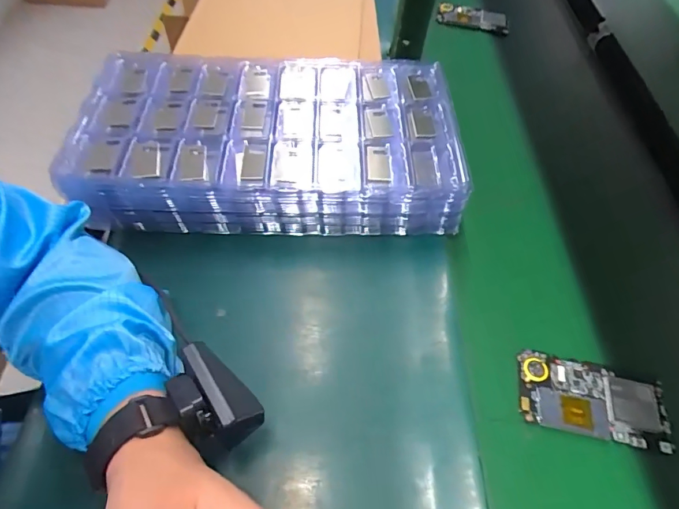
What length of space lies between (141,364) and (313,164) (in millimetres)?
233

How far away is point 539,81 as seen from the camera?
2.419ft

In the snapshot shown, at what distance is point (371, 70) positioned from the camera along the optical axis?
19.37 inches

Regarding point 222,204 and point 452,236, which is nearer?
point 222,204

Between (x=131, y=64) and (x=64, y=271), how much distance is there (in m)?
0.290

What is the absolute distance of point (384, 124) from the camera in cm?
47.0

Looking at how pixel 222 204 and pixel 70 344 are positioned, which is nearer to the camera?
pixel 70 344

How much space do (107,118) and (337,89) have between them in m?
0.260

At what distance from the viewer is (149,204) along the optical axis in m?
0.407

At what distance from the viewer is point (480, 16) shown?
0.709m

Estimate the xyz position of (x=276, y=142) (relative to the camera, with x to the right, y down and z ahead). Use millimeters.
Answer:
(-63, -111, 426)

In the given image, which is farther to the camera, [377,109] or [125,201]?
[377,109]

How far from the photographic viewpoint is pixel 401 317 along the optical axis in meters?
0.393

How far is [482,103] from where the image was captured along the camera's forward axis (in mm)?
718

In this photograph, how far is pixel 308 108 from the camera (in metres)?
0.462

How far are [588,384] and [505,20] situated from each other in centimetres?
61.5

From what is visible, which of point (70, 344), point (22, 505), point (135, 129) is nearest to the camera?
point (70, 344)

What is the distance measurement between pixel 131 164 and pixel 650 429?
51.9 centimetres

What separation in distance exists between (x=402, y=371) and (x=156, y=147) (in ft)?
1.041

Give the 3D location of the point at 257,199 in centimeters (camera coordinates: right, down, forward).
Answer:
(-7.7, -5.1, 40.2)

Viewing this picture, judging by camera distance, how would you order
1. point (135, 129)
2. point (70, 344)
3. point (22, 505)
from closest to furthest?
point (70, 344)
point (22, 505)
point (135, 129)

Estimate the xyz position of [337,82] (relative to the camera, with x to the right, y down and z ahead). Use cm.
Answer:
(-0.2, -20.8, 51.9)

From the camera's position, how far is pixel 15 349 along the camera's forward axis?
1.047 feet
